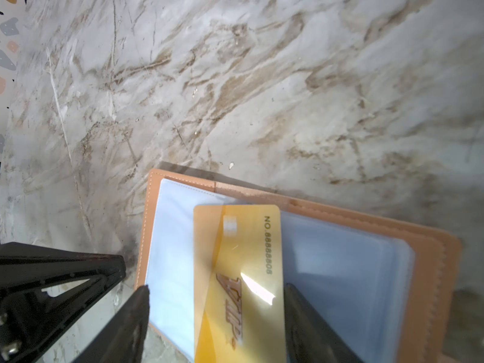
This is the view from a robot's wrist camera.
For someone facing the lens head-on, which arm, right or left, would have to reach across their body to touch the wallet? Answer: right
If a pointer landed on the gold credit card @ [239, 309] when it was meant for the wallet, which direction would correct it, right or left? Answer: right
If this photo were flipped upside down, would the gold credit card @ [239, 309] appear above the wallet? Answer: yes
